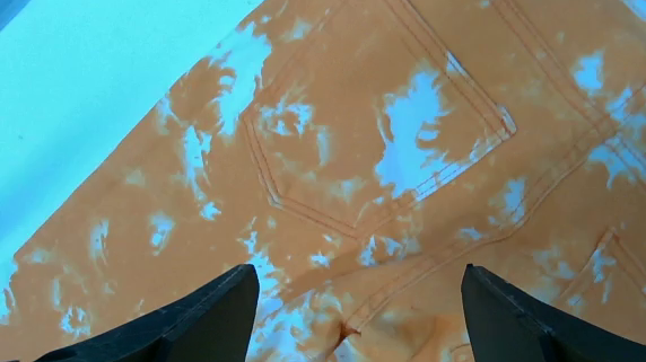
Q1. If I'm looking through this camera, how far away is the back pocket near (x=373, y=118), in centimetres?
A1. Maybe 27.3 centimetres.

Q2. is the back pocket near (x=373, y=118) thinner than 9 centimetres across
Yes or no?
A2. No.

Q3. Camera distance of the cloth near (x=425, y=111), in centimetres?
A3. About 26.3 centimetres.

